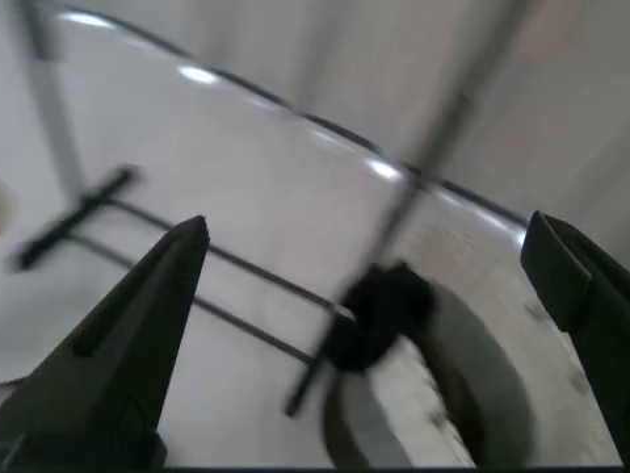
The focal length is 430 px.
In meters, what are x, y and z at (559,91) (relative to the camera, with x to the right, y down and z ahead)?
(0.740, -0.439, 1.240)

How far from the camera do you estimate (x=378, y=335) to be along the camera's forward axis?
2.082 ft

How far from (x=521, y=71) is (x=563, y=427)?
3.335 ft

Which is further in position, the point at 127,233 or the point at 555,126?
the point at 555,126

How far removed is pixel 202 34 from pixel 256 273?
933 mm

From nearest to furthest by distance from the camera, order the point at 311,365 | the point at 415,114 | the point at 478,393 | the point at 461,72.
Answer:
the point at 478,393 → the point at 311,365 → the point at 461,72 → the point at 415,114

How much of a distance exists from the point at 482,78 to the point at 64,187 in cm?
124.5

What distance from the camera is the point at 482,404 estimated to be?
0.875 metres

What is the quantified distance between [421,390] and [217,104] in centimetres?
125.1

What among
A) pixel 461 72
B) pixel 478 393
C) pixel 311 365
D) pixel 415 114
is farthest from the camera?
pixel 415 114

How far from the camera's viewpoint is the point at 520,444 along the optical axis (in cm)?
72.4

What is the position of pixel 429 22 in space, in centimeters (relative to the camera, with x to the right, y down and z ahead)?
(34.0, -63.2, 123.5)

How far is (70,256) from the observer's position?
1.054m

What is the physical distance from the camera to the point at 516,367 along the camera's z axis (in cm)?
79.2

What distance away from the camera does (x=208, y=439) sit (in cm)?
90.3

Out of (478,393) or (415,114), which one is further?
(415,114)

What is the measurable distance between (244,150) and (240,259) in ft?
1.408

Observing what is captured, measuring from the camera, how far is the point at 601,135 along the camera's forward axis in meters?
1.267

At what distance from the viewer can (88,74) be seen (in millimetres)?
1441

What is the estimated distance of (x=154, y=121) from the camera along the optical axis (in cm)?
139.7

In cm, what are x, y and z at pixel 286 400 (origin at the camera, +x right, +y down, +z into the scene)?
(-6.5, 37.9, 98.5)

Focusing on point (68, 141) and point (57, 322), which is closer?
point (57, 322)

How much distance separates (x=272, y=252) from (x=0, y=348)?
2.112 ft
